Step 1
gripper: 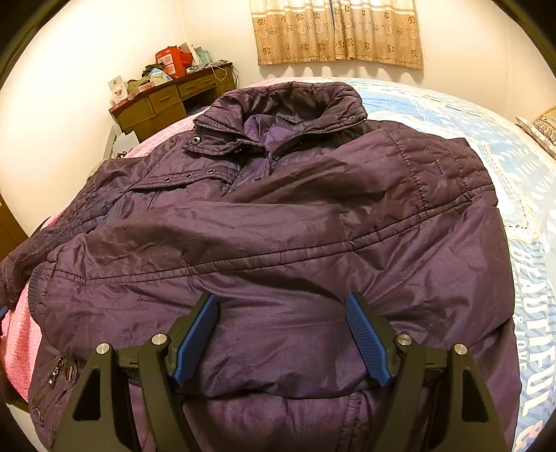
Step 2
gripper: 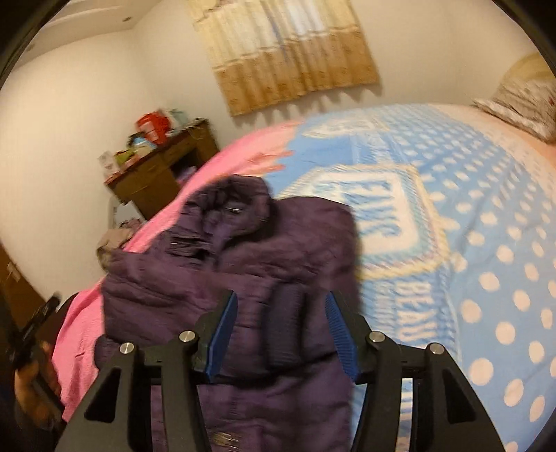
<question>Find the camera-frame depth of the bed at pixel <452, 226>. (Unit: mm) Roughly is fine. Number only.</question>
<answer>235</answer>
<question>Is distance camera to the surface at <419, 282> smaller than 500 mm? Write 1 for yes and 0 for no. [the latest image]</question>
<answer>1</answer>
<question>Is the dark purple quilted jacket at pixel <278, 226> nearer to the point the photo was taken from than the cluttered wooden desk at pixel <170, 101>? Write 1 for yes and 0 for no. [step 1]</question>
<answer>1</answer>
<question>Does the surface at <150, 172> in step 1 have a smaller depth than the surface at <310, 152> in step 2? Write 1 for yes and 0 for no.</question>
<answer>1</answer>
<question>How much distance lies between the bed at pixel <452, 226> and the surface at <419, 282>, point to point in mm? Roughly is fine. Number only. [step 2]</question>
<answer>114</answer>
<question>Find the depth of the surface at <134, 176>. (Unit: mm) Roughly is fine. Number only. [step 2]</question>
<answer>1298</answer>
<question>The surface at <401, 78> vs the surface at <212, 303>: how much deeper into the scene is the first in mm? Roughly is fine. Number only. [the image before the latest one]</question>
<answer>1057</answer>
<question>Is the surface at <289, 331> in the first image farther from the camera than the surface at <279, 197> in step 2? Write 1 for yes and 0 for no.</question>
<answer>0</answer>
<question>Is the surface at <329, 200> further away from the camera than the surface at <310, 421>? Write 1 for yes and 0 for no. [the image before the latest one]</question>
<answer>1</answer>
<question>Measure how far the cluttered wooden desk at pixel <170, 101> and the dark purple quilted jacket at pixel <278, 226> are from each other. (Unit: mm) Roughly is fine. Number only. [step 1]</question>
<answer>1619</answer>
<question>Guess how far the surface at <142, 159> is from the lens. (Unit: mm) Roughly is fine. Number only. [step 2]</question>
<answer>1293</answer>
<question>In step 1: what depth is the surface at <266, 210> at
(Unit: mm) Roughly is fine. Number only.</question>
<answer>130</answer>
